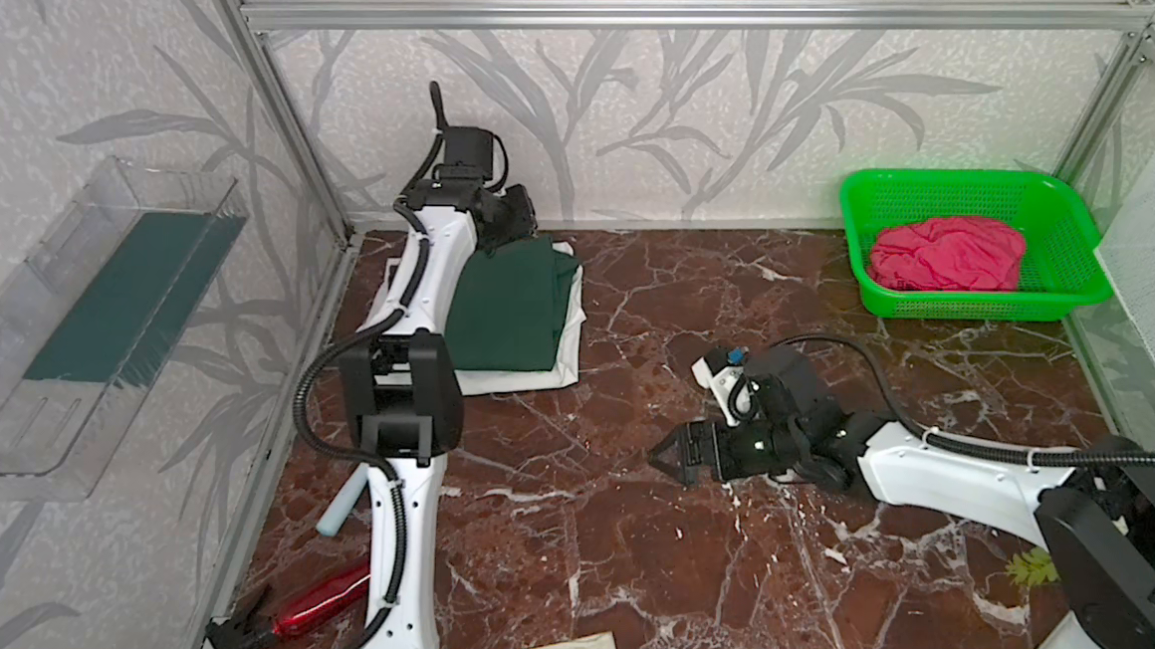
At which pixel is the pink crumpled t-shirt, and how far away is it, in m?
(965, 254), 1.131 m
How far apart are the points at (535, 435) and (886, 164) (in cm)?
70.7
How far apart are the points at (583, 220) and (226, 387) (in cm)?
59.3
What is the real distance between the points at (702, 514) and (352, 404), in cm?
45.3
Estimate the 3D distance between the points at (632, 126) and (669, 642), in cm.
72.7
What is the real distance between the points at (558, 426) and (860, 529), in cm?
41.4
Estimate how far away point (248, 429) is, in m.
1.017
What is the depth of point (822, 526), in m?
0.912
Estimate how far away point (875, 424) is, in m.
0.668
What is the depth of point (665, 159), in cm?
119.0
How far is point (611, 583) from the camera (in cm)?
86.3
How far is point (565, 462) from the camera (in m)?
0.964
